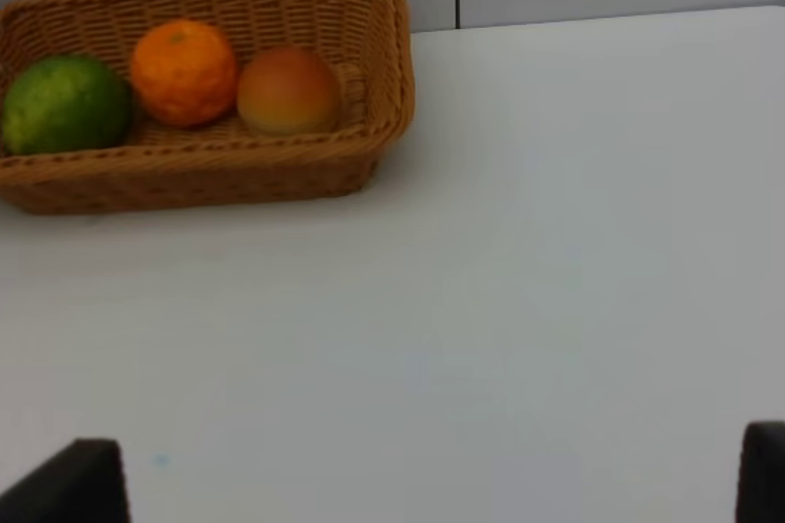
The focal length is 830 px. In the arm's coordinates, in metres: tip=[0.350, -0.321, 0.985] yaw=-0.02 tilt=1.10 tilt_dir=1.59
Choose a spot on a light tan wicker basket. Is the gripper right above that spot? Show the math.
Light tan wicker basket: pixel (182, 171)
Where the gripper would land: below the picture
Error right in the picture: about -0.151 m
Error up in the picture: about 0.307 m
Picture right, in the arm's axes = (cos(yaw), sin(yaw)) = (cos(-0.02), sin(-0.02)) = (1.000, -0.020)
Picture up, in the arm's axes = (-sin(yaw), cos(yaw)) = (0.020, 1.000)
Move = error right * picture right + error up * picture up = -0.151 * (1.000, -0.020) + 0.307 * (0.020, 1.000) = (-0.145, 0.310) m
New position = tip + move = (0.350, -0.321) + (-0.145, 0.310) = (0.205, -0.011) m
Length of the move = sqrt((-0.145)^2 + 0.310^2) = 0.342 m
Lined up (within 0.02 m)? 0.342 >= 0.02, so no
